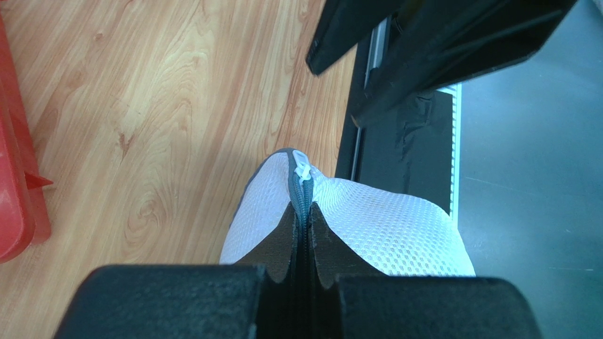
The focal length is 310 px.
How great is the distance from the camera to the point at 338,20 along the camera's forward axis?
0.414ft

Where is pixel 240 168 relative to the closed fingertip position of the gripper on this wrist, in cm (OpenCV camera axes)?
(-6.3, -2.3, 15.1)

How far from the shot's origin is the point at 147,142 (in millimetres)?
282

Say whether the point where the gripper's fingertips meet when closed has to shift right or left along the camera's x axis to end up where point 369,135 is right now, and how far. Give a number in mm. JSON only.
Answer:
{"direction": "right", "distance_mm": 74}

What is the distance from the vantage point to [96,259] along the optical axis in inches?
9.75

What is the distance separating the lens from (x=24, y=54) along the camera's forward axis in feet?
0.888

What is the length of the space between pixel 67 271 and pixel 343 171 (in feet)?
0.855

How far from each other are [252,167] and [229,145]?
32 millimetres

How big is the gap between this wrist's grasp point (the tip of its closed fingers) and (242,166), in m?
0.166

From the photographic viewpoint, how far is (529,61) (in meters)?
0.463

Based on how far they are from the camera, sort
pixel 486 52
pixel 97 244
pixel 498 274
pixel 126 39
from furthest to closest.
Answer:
1. pixel 498 274
2. pixel 126 39
3. pixel 97 244
4. pixel 486 52

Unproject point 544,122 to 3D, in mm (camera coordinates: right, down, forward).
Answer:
(347, -73, 439)

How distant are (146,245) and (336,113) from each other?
232mm

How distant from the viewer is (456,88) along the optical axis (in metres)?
0.404

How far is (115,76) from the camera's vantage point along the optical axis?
288mm

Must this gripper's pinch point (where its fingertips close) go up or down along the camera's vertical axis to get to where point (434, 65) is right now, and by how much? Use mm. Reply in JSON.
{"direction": "up", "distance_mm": 60}

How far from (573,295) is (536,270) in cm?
6.0

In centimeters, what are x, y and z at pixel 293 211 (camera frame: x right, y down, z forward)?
(-0.5, 1.7, 13.2)

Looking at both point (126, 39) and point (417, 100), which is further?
point (417, 100)

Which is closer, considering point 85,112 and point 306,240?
point 306,240

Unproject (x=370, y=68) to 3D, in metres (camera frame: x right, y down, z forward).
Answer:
(0.079, -0.128, 0.375)

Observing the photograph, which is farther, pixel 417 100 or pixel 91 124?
pixel 417 100

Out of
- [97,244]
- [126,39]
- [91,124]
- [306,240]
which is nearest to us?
[306,240]

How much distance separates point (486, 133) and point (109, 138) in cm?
43.5

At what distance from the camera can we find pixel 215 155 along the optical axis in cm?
29.7

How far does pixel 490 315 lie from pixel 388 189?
0.315m

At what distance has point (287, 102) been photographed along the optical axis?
333 mm
